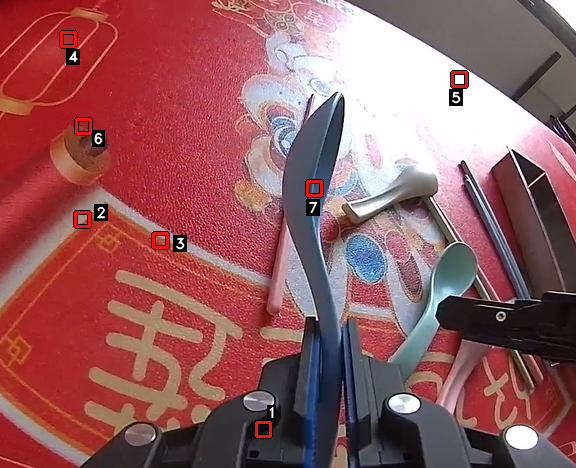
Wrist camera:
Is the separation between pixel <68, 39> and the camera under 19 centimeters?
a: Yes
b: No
b

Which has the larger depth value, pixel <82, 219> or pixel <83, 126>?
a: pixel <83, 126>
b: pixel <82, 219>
a

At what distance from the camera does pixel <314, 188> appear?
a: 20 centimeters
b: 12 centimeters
b

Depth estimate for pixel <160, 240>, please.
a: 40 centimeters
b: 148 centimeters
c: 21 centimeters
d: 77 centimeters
c

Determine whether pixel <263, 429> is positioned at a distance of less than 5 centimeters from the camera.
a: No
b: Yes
a

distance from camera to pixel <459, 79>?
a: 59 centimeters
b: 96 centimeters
a

